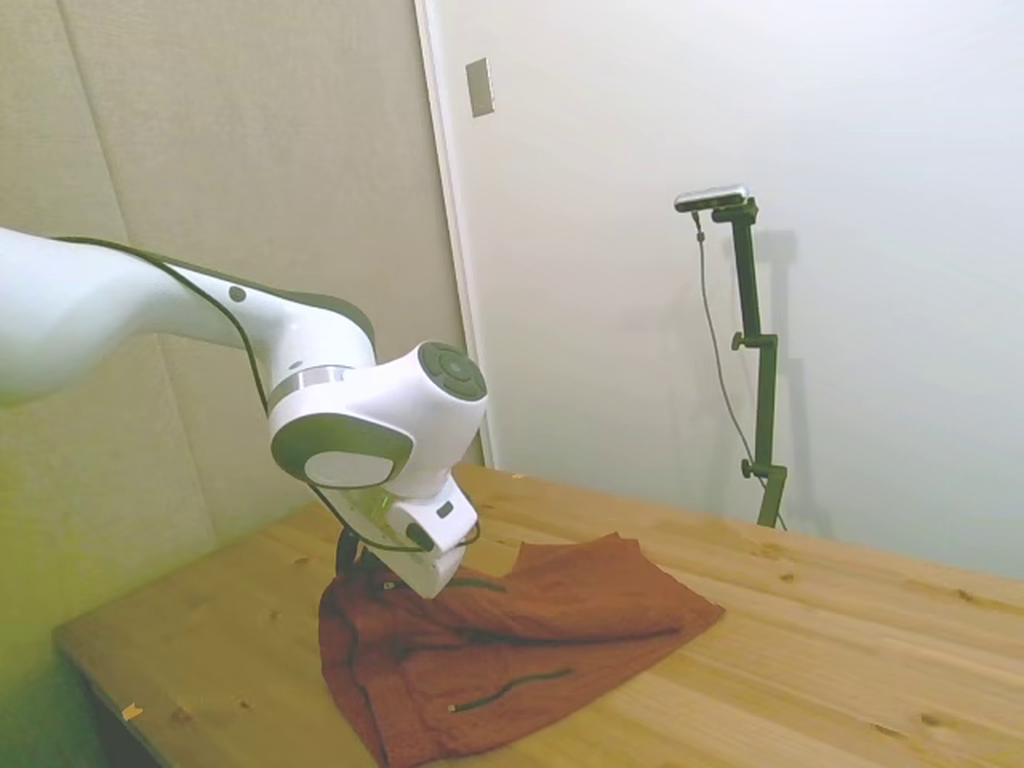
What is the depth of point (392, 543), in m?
0.643
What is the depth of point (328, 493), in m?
0.665
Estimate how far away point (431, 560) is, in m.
0.611
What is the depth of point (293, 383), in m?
0.507
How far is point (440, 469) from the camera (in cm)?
56.7
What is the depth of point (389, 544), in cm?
64.7
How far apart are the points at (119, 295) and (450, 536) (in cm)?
34.2
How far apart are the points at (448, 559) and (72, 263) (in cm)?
39.7
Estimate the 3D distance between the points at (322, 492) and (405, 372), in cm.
23.0
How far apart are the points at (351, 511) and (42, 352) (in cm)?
34.6
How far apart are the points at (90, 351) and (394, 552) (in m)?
0.351
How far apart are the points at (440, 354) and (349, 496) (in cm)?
21.4
